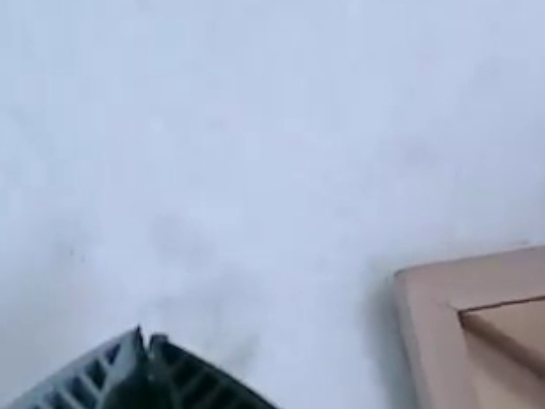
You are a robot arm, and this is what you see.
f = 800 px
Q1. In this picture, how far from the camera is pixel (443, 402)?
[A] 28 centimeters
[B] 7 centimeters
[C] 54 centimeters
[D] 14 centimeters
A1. D

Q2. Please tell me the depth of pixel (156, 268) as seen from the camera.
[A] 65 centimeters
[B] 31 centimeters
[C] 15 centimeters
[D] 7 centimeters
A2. C

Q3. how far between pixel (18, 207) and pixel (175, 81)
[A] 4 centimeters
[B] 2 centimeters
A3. A

